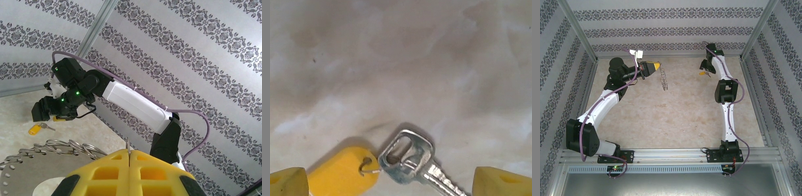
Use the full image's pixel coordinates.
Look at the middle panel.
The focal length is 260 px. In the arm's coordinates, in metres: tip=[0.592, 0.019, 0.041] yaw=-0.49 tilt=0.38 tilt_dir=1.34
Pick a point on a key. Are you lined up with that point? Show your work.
Key: at (408, 156)
Going straight down, the gripper lands at: (396, 153)
Offset right in the image ≈ 0.005 m
Offset up in the image ≈ -0.002 m
Image right, in the arm's axes = (cos(yaw), sin(yaw)) = (cos(-0.49), sin(-0.49)) = (0.882, -0.471)
Image up, in the arm's axes = (-sin(yaw), cos(yaw)) = (0.471, 0.882)
Move = offset right × image right + offset up × image up = 0.005 × (0.882, -0.471) + (-0.002) × (0.471, 0.882) = (0.003, -0.004) m
Target = tip + move = (0.592, 0.019) + (0.003, -0.004) = (0.595, 0.015) m
Length of the move = √(0.003² + (-0.004)²) = 0.005 m
Lined up (within 0.02 m)? 0.005 < 0.02, so yes
